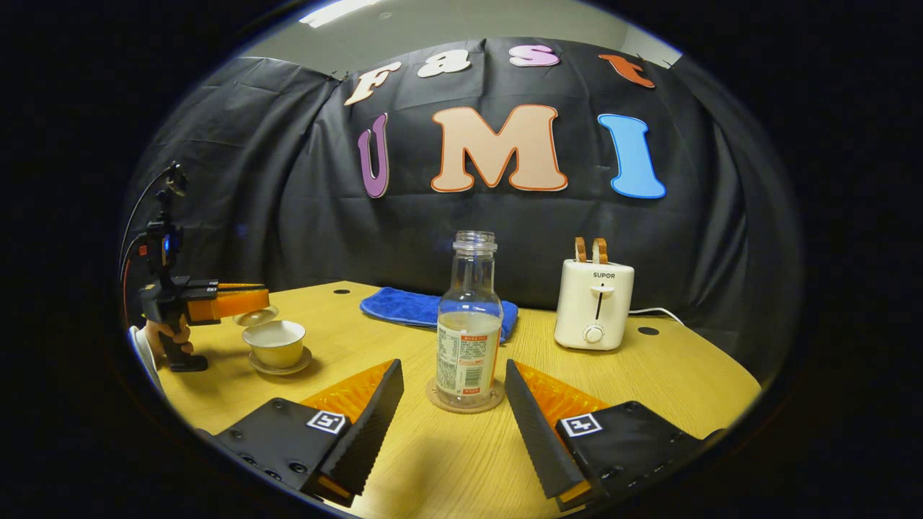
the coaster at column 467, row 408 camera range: 18.7 centimeters
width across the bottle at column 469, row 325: 5.3 centimeters
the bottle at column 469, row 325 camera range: 17.6 centimeters
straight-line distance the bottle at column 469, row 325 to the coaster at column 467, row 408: 10.7 centimeters
